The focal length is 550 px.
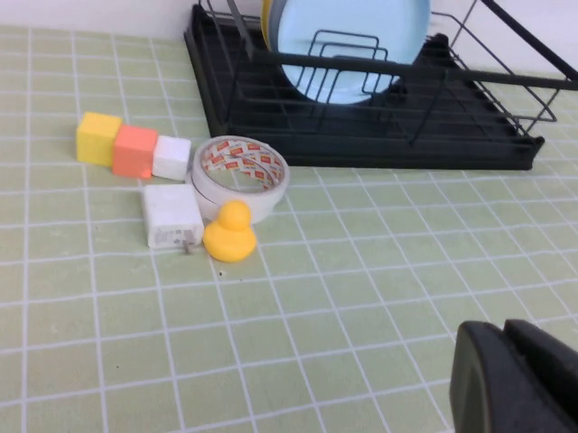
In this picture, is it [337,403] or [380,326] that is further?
[380,326]

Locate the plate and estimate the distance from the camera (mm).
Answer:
(352, 37), 661 mm

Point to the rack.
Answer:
(361, 144)

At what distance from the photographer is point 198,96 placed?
0.663m

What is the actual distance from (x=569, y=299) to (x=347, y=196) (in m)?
0.249

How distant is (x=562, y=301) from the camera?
560 millimetres

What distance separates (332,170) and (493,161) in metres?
0.223

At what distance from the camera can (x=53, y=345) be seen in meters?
0.386

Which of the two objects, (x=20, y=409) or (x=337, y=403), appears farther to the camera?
(x=337, y=403)

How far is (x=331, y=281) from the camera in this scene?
496 mm

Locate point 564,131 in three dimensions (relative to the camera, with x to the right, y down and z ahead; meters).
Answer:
(0.432, -0.152, 0.857)

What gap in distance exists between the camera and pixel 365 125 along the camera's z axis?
26.13 inches

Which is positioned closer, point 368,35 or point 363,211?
point 363,211

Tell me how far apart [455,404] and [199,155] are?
44.0 centimetres

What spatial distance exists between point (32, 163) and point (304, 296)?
28.0cm

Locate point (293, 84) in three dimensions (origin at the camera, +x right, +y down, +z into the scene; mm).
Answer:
(9, -174, 658)

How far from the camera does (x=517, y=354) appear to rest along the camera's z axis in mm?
94

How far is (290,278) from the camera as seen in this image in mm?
487

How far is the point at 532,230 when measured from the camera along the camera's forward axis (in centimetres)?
63.7
